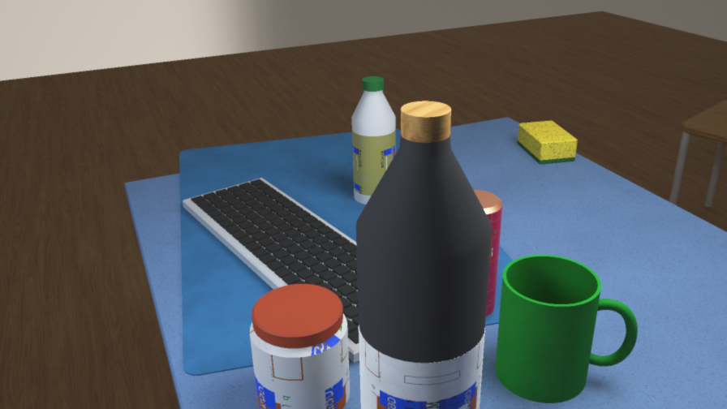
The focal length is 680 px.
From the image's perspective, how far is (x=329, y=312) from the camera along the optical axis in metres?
0.58

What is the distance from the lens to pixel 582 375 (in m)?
0.62

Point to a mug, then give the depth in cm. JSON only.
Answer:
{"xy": [552, 333], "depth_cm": 58.8}

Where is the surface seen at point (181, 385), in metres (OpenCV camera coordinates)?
(-0.174, 0.174, 0.653)

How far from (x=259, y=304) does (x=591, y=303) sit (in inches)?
11.27

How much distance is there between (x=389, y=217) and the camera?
1.355ft

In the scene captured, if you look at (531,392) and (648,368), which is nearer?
(531,392)

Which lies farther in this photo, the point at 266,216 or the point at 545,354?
the point at 266,216

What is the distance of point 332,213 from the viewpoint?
96.9 cm

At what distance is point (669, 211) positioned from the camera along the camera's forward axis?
0.96m

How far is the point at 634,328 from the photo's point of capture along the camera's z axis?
606 mm

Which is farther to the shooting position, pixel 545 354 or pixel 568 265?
pixel 568 265

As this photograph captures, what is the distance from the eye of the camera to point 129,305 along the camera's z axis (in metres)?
2.31

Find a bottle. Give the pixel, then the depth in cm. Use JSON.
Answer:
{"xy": [423, 274], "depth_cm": 40.9}

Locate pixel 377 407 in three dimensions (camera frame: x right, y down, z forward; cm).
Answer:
(1.0, 14.1, 47.3)

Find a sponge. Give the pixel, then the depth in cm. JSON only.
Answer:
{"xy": [547, 142], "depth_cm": 109.8}

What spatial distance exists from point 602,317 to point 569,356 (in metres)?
0.16

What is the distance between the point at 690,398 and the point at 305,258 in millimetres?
436

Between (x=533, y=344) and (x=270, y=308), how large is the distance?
0.23m

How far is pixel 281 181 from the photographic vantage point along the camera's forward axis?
1.07 meters
